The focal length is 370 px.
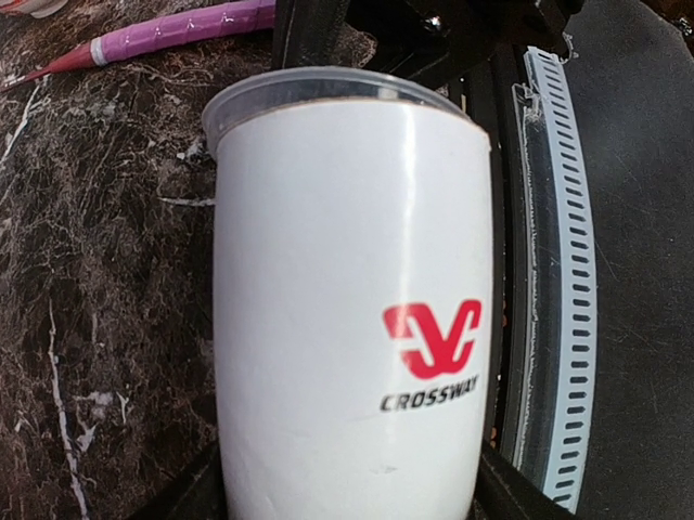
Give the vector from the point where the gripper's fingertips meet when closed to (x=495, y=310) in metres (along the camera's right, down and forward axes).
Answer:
(0.097, -0.023, 0.128)

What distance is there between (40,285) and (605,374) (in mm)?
392

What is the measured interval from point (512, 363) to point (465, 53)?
7.27 inches

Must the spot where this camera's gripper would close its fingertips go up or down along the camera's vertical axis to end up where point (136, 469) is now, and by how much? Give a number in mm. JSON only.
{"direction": "down", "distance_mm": 65}

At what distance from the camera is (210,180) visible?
214mm

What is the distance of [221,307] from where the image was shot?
0.207ft

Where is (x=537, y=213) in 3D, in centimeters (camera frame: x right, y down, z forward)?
(14.2, -3.4, 23.7)

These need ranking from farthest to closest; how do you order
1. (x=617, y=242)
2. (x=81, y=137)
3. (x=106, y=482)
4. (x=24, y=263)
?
(x=617, y=242) > (x=81, y=137) > (x=24, y=263) > (x=106, y=482)

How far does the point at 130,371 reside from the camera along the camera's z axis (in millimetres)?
182

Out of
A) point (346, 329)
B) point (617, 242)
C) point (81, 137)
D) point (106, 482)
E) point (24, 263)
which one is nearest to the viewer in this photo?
point (346, 329)

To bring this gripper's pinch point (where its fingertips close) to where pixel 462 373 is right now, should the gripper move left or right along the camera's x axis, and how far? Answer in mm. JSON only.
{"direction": "right", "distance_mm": 18}

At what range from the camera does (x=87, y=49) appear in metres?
0.202

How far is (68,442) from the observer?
164 millimetres

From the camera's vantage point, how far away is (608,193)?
0.836ft

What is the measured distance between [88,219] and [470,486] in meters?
0.239

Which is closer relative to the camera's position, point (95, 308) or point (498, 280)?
point (95, 308)

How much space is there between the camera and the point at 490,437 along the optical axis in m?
0.201

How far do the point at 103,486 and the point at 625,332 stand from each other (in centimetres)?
37.6

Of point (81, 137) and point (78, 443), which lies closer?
point (78, 443)

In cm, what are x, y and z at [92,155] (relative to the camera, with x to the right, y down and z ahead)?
(-16.5, -7.2, 20.7)

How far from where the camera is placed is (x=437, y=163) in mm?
55

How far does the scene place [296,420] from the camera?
0.173ft

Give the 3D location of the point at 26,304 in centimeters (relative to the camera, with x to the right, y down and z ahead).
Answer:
(-19.8, 2.8, 17.8)

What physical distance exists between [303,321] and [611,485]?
1.002 feet

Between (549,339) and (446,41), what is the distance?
0.658 feet

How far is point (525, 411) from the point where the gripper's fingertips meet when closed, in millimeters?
164

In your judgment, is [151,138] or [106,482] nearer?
[106,482]
